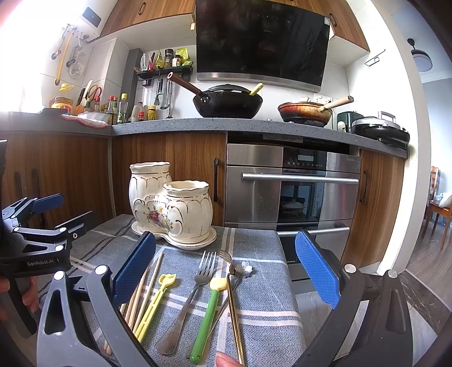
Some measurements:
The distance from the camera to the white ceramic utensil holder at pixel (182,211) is 26.6 centimeters.
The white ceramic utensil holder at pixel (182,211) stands 14.6 centimeters high.
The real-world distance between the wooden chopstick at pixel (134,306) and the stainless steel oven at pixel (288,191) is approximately 59.2 centimeters.
